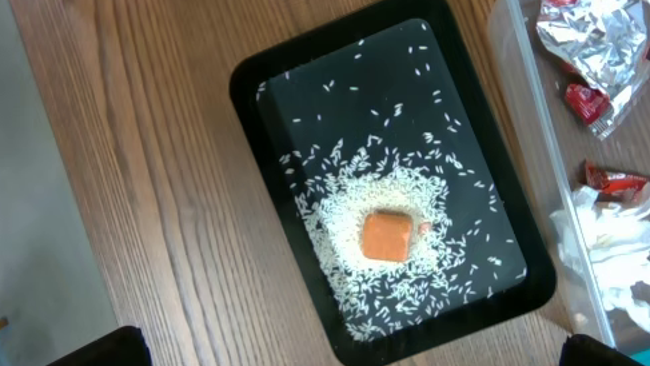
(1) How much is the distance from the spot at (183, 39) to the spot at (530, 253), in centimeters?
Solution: 36.0 centimeters.
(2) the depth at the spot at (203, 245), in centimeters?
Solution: 40.3 centimeters.
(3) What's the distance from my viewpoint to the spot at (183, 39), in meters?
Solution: 0.405 meters.
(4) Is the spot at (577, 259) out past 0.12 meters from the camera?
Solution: Yes.
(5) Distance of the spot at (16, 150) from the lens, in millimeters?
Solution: 1336 millimeters.
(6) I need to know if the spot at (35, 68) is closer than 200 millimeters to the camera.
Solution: No.
